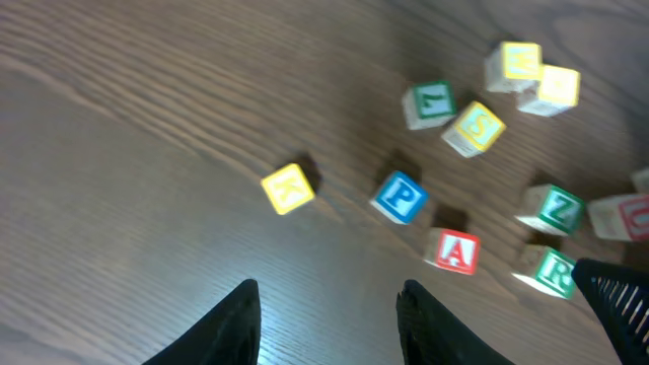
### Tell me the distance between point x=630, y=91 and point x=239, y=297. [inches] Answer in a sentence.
The distance separating point x=630, y=91 and point x=239, y=297 is roughly 15.0 inches.

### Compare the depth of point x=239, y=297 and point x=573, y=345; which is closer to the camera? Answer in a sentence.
Comparing point x=239, y=297 with point x=573, y=345, the nearer to the camera is point x=239, y=297.

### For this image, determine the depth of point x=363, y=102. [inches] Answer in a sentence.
The estimated depth of point x=363, y=102 from the camera is 11.4 inches.

